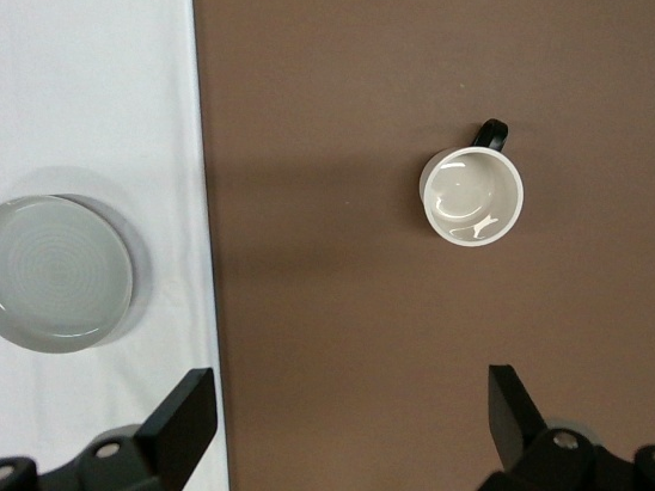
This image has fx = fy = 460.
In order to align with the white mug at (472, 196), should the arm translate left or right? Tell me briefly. The answer is right.
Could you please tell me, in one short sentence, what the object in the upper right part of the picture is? It is a white mug with a black handle.
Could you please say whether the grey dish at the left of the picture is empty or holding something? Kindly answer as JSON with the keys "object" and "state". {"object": "grey dish", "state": "empty"}
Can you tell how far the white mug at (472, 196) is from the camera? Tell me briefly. It's roughly 520 millimetres from the lens.
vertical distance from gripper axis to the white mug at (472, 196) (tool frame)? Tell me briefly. Estimate: 29 millimetres up.
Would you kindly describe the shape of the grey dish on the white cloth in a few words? Round and shallow
